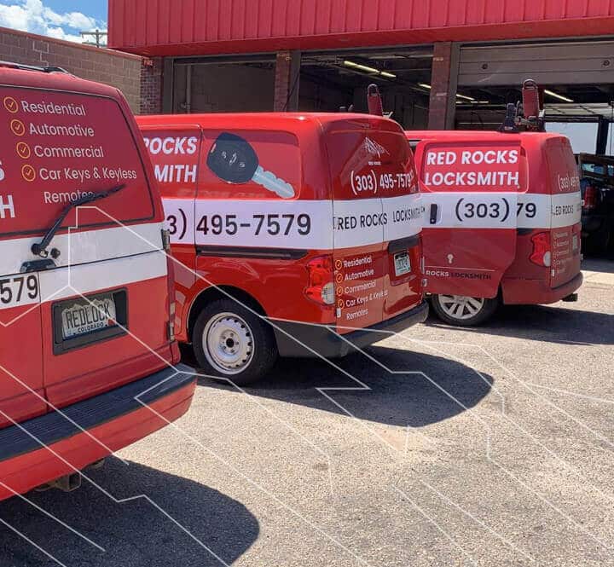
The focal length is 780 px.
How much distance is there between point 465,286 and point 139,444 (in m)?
4.45

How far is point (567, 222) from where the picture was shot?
833 cm

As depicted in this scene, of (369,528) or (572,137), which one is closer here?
(369,528)

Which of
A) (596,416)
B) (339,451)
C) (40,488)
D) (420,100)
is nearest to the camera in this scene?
(40,488)

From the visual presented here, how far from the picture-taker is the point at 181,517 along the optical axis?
385cm

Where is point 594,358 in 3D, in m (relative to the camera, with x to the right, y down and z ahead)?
(2.70, 0.70, 7.30)

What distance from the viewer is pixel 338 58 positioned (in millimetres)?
16844

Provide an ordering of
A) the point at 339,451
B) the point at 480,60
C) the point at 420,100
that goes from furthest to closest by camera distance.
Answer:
the point at 420,100, the point at 480,60, the point at 339,451

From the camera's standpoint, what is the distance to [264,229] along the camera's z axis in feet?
18.7

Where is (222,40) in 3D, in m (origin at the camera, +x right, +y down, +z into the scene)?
(-1.72, -4.94, 15.80)

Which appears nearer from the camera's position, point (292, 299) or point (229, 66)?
point (292, 299)

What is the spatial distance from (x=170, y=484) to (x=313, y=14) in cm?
1213

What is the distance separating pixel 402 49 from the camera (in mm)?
15258

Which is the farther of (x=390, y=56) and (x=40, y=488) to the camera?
(x=390, y=56)

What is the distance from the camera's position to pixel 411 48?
1520cm

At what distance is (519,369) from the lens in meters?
6.79

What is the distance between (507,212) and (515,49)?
23.6 feet

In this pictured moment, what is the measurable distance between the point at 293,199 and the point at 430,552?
2.79m

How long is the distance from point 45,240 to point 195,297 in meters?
2.81

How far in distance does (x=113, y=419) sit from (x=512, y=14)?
11304 mm

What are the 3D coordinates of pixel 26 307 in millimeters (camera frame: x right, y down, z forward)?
(-1177, 100, 3268)

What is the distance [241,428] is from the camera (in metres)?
5.10

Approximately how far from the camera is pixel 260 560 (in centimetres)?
346
